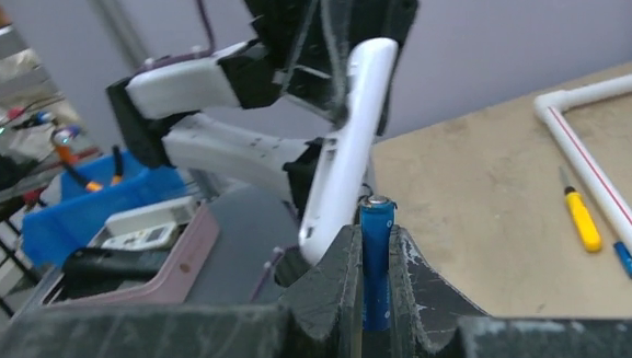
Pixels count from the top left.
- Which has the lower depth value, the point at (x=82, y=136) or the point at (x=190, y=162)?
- That would be the point at (x=190, y=162).
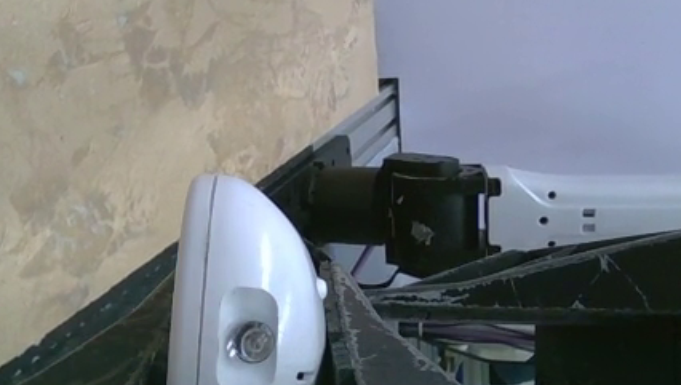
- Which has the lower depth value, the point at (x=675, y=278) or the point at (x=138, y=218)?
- That would be the point at (x=675, y=278).
